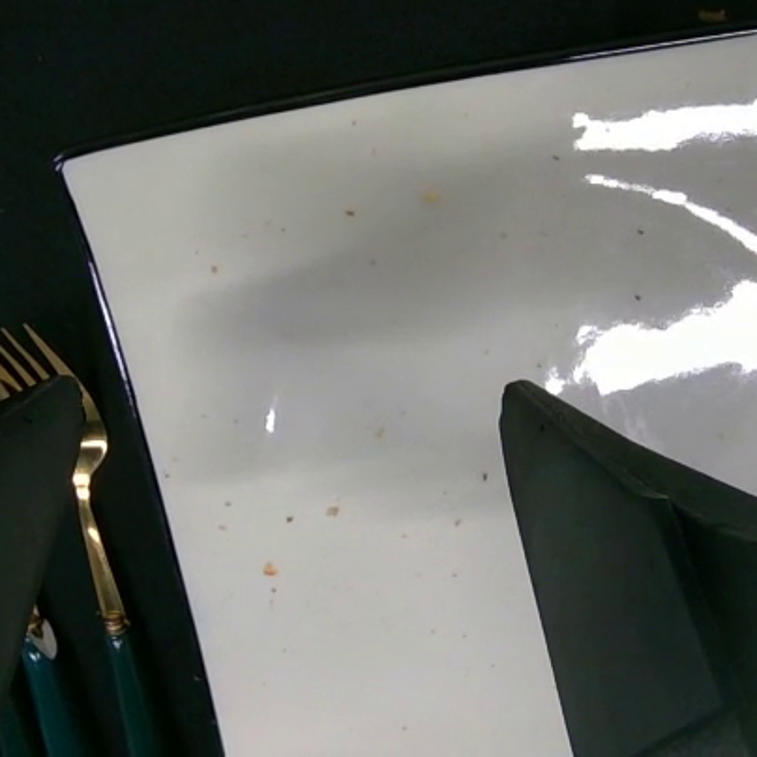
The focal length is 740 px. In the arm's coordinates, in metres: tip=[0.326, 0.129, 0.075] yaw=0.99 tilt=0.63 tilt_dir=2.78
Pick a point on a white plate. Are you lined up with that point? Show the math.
White plate: at (651, 233)
Spot straight below the gripper: (321, 332)
Error right in the image ≈ 0.078 m
Error up in the image ≈ 0.029 m
Image right, in the arm's axes = (cos(yaw), sin(yaw)) = (cos(0.99), sin(0.99)) = (0.549, 0.836)
Image up, in the arm's axes = (-sin(yaw), cos(yaw)) = (-0.836, 0.549)
Move = error right · image right + error up · image up = 0.078 · (0.549, 0.836) + 0.029 · (-0.836, 0.549) = (0.019, 0.081) m
Goal = tip + move = (0.326, 0.129) + (0.019, 0.081) = (0.345, 0.210) m
Length of the move = √(0.019² + 0.081²) = 0.083 m
Lined up (within 0.02 m)? 0.083 ≥ 0.02, so no
